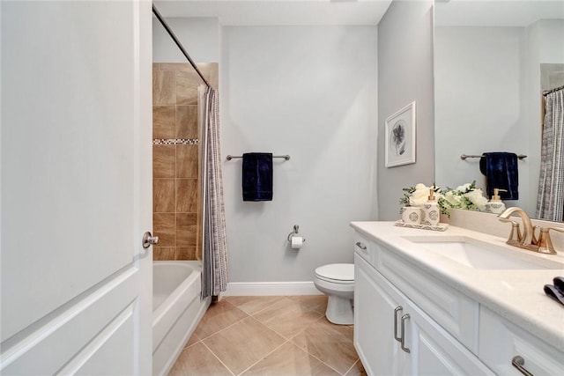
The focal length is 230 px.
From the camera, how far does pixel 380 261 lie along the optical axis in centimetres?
107

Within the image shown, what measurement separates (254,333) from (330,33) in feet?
8.94

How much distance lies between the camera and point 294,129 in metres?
2.31

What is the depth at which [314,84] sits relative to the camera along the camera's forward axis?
7.58 ft

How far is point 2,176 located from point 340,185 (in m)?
2.20

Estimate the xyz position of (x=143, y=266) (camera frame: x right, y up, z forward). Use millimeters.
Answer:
(-515, -291, 867)

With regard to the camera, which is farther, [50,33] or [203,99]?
[203,99]

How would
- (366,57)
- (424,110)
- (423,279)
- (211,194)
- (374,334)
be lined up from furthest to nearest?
(366,57) > (211,194) > (424,110) > (374,334) > (423,279)

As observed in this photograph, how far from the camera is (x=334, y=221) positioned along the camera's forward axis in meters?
2.33

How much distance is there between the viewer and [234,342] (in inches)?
64.0

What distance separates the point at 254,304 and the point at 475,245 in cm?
178

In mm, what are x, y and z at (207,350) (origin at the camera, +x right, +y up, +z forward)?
(-493, -1079, 1547)

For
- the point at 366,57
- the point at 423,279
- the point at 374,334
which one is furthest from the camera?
the point at 366,57

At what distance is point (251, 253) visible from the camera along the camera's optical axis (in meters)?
2.32

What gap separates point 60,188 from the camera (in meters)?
0.50

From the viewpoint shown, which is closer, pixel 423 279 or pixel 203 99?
pixel 423 279

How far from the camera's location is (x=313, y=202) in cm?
233

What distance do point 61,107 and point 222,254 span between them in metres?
1.63

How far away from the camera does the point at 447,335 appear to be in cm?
63

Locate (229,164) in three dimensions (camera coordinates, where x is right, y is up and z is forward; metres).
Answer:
(-0.52, 0.24, 2.31)

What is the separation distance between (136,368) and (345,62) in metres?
2.63

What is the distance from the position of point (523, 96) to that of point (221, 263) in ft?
6.76

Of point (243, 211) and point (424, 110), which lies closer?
point (424, 110)
